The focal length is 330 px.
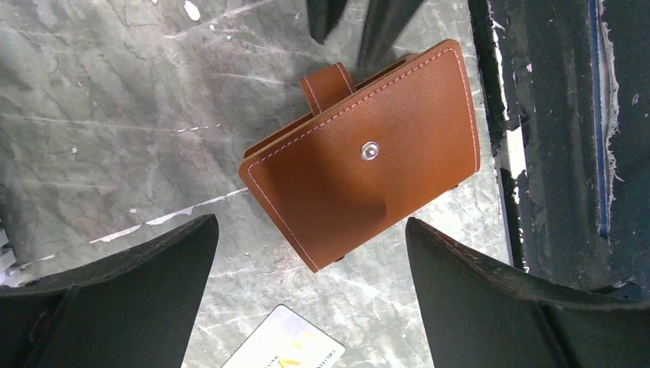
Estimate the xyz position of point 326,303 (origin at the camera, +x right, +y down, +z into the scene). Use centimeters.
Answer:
(0.1, 6.9, 19.3)

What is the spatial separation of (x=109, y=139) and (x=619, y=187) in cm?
29.8

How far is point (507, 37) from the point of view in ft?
0.585

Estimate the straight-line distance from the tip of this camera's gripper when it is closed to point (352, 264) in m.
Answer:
0.055

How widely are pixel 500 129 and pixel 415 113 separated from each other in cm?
7.9

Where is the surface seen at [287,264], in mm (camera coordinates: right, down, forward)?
(-20, 43, 182)

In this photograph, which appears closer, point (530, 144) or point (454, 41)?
point (454, 41)

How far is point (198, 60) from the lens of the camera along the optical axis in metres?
0.151

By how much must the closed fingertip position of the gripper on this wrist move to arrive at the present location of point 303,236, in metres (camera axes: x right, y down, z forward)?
(-0.004, 0.006, 0.004)

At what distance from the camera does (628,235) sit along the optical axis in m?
0.224

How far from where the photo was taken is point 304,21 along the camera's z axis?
6.15 inches

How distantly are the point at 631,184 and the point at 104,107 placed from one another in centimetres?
30.9

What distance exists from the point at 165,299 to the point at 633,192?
0.280 m

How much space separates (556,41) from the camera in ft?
0.605

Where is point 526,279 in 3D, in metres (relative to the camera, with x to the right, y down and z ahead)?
(0.050, 0.023, 0.082)

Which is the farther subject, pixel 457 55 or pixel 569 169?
pixel 569 169

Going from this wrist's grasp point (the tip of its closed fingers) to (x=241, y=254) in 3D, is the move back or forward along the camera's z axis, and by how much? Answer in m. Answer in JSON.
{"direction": "forward", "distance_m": 0.026}

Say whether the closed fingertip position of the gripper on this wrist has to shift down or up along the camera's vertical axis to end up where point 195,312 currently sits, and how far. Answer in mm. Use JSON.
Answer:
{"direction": "down", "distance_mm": 31}

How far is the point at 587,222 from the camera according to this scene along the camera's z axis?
21.8cm

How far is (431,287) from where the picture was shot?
11.6cm

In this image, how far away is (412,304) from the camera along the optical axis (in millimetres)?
206

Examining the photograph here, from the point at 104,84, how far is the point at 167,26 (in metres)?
0.038

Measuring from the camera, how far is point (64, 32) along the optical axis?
138mm

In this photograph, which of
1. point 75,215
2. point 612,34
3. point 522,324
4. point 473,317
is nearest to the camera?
point 522,324

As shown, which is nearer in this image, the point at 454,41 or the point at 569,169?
the point at 454,41

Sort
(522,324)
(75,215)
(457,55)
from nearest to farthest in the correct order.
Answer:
(522,324) < (457,55) < (75,215)

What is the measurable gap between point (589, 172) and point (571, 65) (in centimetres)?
6.9
